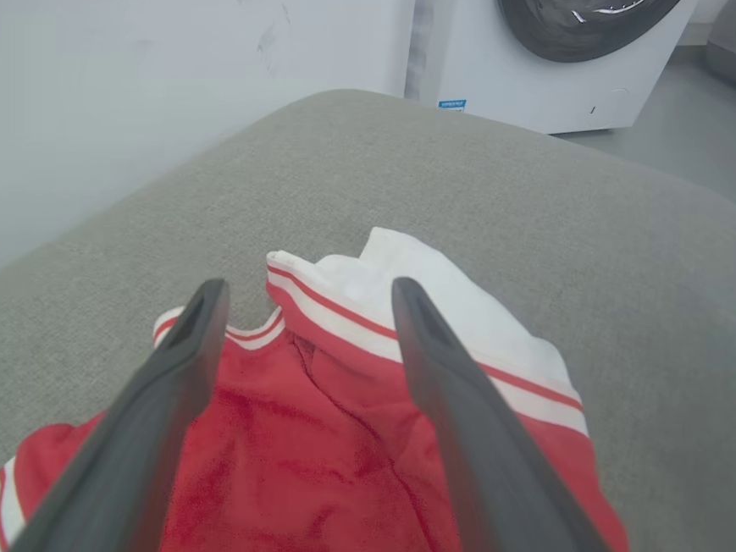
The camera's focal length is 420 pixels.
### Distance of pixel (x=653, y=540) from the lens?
About 20 cm.

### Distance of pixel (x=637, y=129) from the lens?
About 130 cm.

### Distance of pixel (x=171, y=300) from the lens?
About 26 cm.

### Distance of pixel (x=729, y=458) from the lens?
About 23 cm.

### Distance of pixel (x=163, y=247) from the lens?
About 30 cm.

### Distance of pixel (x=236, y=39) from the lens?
About 56 cm.

